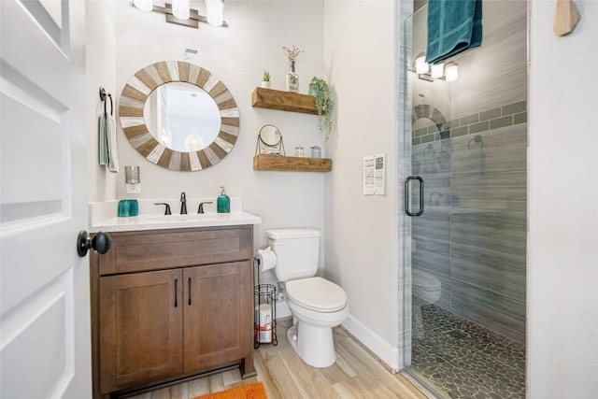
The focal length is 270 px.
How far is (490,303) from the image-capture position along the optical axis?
1.78 meters

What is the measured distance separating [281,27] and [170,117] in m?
1.23

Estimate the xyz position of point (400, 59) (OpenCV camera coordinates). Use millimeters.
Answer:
(612, -846, 1654)

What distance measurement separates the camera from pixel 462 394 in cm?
141

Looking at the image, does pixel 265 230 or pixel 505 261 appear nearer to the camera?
pixel 505 261

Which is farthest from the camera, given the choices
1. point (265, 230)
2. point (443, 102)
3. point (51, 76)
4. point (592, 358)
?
point (265, 230)

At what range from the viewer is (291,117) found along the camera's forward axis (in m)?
2.40

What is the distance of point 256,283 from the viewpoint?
226cm

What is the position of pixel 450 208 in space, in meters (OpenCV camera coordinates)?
(0.98, 0.06, 1.77)

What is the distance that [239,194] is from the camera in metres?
2.24

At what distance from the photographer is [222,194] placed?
2131 mm

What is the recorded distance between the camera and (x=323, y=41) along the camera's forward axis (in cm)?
252

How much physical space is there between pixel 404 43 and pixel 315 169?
1084mm

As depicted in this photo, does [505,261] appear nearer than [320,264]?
Yes

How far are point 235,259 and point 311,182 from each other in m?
1.15

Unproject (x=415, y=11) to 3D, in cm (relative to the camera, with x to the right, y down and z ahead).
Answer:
(73, -117, 171)

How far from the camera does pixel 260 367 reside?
1698 mm

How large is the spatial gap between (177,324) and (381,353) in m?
1.25

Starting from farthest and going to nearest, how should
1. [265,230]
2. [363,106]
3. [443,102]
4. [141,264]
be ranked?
[265,230] > [363,106] > [443,102] > [141,264]

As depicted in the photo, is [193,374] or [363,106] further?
[363,106]

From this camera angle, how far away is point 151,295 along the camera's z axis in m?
1.42

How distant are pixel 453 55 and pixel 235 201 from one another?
172cm

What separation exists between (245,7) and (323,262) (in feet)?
7.39
